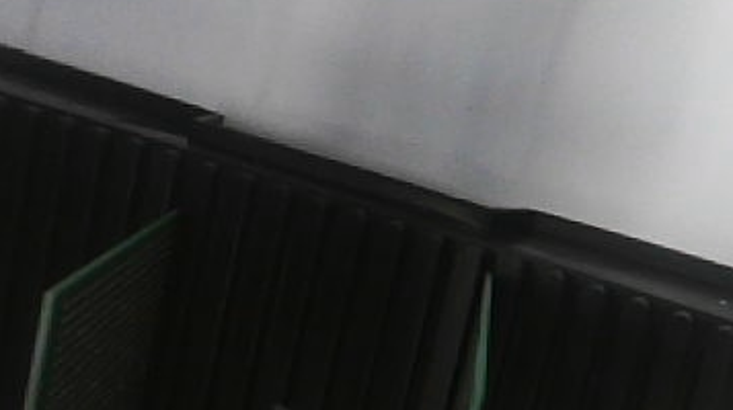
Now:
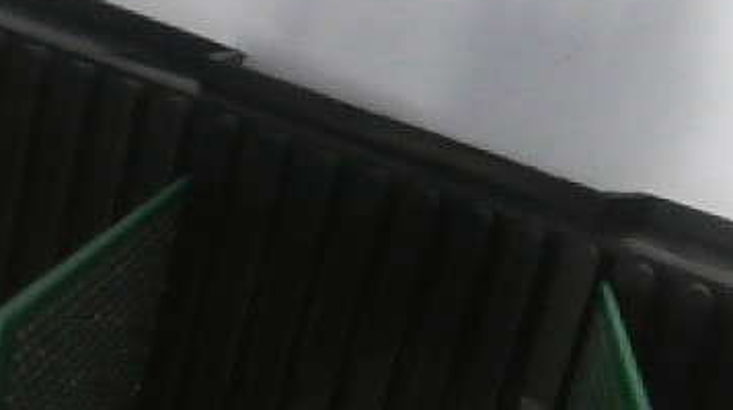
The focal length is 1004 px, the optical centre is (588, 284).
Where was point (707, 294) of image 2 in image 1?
[560, 277]
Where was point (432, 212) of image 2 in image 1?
[359, 227]
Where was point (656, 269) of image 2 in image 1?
[524, 261]
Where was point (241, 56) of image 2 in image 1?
[220, 118]
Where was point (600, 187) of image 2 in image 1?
[490, 205]
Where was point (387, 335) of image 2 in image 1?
[329, 321]
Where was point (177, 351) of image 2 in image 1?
[173, 342]
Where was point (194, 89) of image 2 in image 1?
[183, 143]
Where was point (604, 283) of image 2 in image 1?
[487, 274]
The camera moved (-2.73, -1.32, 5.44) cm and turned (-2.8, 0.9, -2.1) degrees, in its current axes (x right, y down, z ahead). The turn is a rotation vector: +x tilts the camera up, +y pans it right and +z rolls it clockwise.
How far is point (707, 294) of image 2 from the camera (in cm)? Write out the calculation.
Match in image 1: (560, 277)
Lens distortion: small
Corrected for the turn = (560, 277) rotated by (2.8, -0.9, 2.1) degrees = (545, 227)
Disparity in x = 545 - 707 = -162 px
Pixels from centre = 545 - 588 = -43 px
Depth = (focal length · move right - pixels from centre · move ahead) / disparity = (1004 · (-2.73) - (-43) · 5.44) / (-162) = (-2740.92 - (-233.92)) / (-162) = -2507 / (-162) = 15.5 cm
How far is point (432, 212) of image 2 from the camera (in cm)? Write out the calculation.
Match in image 1: (359, 227)
Lens distortion: small
Corrected for the turn = (359, 227) rotated by (2.8, -0.9, 2.1) degrees = (345, 169)
Disparity in x = 345 - 432 = -87 px
Pixels from centre = 345 - 588 = -243 px
Depth = (focal length · move right - pixels from centre · move ahead) / disparity = (1004 · (-2.73) - (-243) · 5.44) / (-87) = (-2740.92 - (-1321.92)) / (-87) = -1419 / (-87) = 16.3 cm
